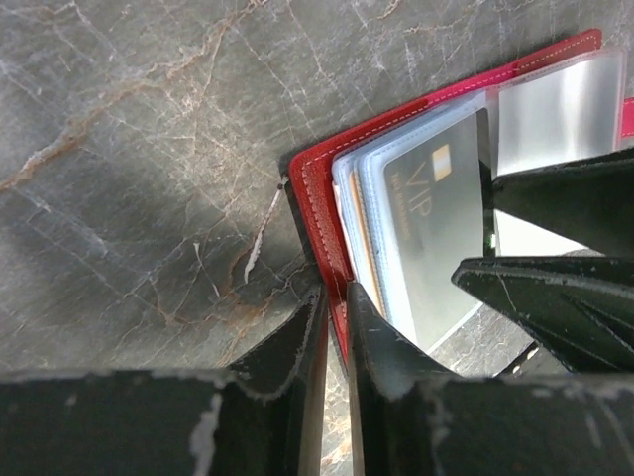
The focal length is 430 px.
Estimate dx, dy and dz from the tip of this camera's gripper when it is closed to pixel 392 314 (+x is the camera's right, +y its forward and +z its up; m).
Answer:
(0.021, 0.006, -0.009)

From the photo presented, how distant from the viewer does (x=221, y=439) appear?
32 millimetres

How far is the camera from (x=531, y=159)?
0.566 feet

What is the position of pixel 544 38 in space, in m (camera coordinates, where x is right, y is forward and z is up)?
(0.095, 0.173, 0.084)

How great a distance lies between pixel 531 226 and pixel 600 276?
0.256 ft

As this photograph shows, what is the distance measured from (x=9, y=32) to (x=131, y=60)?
0.073 ft

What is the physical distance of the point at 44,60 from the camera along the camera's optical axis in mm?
92

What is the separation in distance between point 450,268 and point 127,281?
0.115m

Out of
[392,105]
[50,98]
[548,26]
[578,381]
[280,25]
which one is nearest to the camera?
[578,381]

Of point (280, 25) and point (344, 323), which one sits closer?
point (280, 25)

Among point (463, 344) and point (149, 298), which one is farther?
point (463, 344)

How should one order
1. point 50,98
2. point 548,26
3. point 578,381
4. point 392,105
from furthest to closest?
point 548,26
point 392,105
point 50,98
point 578,381

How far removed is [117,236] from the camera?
0.111m

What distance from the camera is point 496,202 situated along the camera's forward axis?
0.171 metres

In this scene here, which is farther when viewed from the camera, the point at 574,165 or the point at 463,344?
the point at 463,344

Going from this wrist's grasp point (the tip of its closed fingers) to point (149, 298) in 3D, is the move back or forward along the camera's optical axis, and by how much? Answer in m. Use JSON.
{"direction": "back", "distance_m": 0.029}

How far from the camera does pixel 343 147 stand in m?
0.135

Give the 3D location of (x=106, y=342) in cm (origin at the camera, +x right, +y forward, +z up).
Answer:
(-5.7, 11.8, -2.8)

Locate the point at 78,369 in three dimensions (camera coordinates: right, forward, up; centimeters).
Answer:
(-6.3, 11.6, -3.5)

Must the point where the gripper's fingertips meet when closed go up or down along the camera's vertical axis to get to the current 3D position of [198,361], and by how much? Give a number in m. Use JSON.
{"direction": "down", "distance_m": 0.019}

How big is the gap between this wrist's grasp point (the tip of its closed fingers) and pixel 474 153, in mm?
74

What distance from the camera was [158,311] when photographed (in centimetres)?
12.3

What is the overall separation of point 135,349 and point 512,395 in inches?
4.50

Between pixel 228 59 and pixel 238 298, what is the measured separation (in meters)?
0.069

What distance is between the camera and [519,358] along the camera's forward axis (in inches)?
10.06

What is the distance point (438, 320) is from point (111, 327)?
0.117 meters

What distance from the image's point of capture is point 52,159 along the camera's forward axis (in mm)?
99
